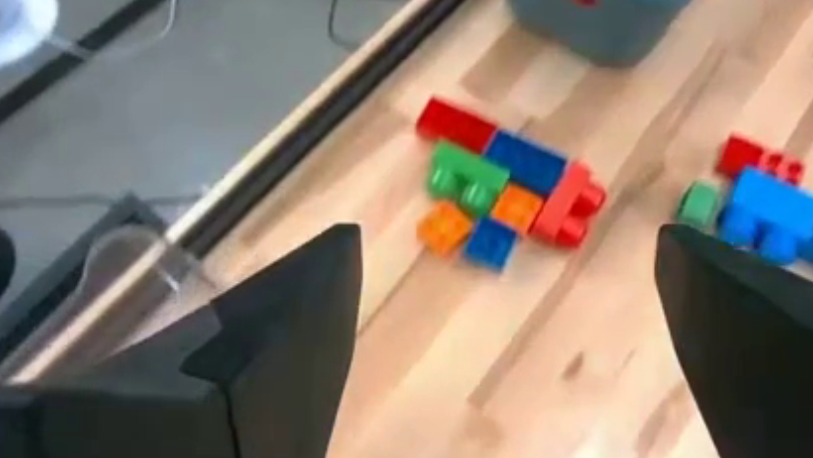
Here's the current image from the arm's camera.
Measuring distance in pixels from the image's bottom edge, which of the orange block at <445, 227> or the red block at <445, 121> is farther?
the red block

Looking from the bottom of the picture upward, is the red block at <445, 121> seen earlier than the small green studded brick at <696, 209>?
no

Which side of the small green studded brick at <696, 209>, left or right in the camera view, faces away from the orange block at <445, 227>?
right

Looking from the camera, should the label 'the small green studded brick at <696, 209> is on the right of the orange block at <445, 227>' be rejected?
no

